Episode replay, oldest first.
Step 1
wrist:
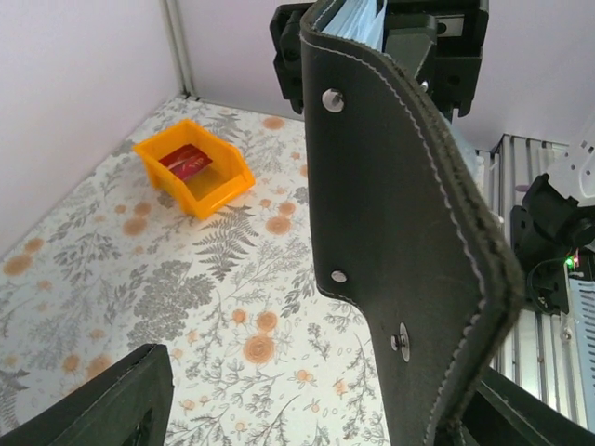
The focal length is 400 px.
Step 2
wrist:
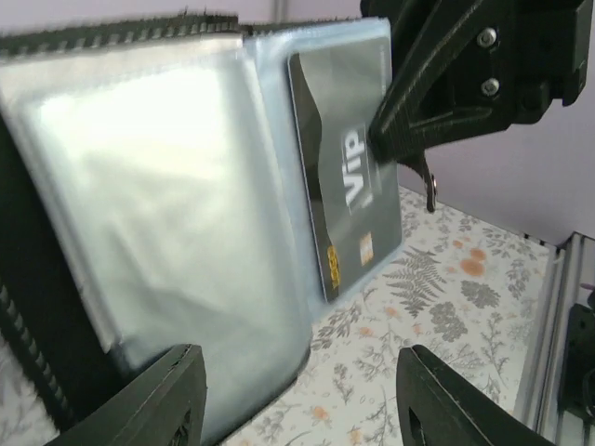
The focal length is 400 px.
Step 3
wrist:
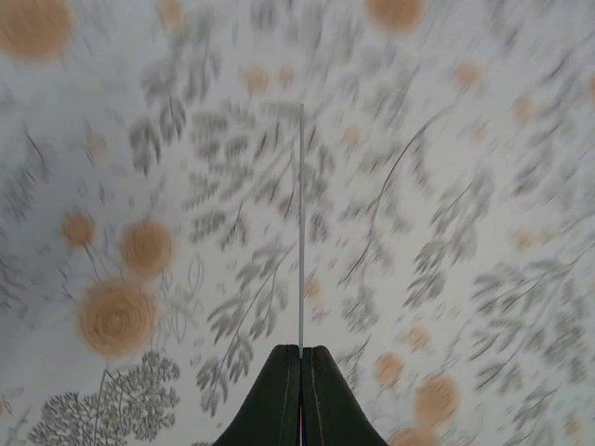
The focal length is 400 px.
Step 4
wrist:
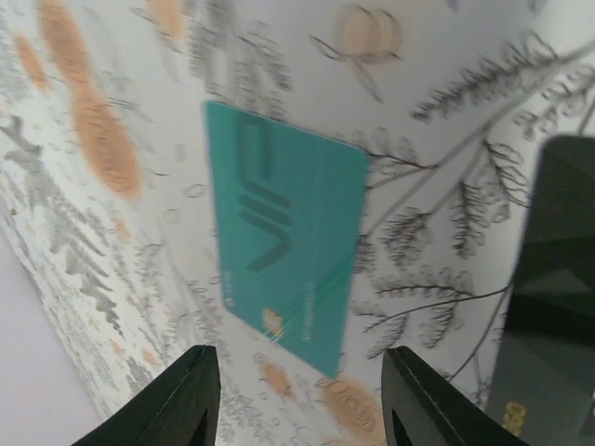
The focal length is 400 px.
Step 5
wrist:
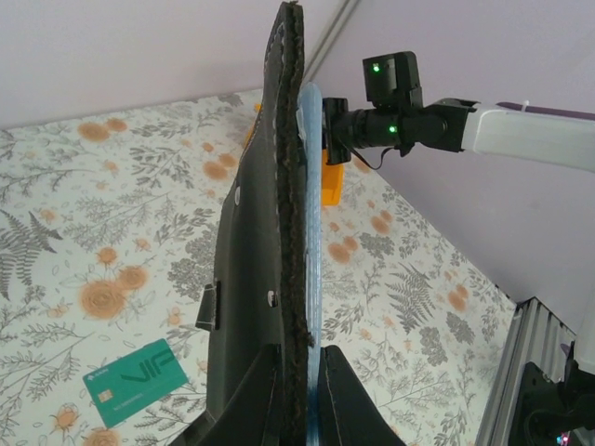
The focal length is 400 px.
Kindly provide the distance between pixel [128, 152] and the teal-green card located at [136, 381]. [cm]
About 32.5cm
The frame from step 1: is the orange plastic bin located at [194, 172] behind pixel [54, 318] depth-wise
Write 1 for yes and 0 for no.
1
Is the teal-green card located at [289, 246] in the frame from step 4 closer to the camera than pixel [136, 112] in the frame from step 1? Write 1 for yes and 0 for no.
1
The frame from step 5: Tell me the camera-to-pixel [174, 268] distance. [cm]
About 48.8cm
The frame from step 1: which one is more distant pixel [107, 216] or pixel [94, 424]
Pixel [107, 216]
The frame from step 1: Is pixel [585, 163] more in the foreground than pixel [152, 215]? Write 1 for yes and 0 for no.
1
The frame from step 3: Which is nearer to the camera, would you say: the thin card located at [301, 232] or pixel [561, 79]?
The thin card located at [301, 232]
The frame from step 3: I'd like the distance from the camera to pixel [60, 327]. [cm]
About 21.6cm
